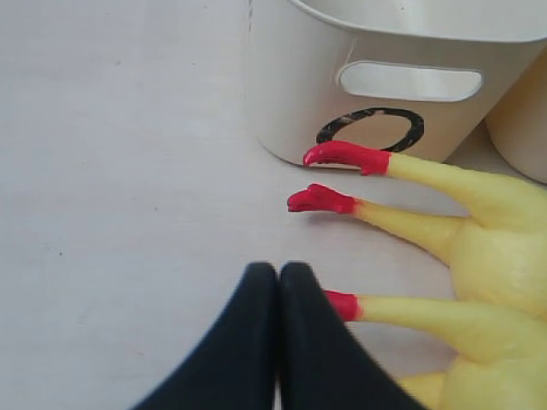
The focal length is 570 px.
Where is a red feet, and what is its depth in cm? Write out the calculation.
Location: (373, 161)
Edge pixels: (309, 151), (387, 163)
Size in the image = sqrt((387 - 309)^2 + (163 - 151)^2) = 79 px
Actual size: about 4.4 cm
Depth = focal length * actual size / size in the image = 570 * 4.4 / 79 = 31.7 cm
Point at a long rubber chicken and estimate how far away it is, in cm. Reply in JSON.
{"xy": [545, 258], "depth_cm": 28.9}
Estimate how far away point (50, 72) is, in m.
0.412
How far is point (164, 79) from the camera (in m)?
0.427
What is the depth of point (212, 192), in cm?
37.7
